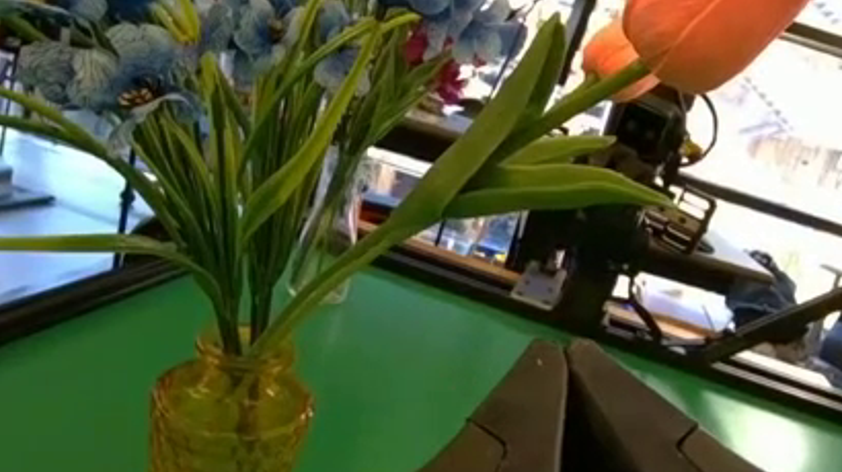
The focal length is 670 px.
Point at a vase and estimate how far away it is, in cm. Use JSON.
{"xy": [231, 401], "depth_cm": 31.3}
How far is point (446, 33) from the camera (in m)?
0.257
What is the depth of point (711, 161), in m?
3.556
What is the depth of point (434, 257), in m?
0.844
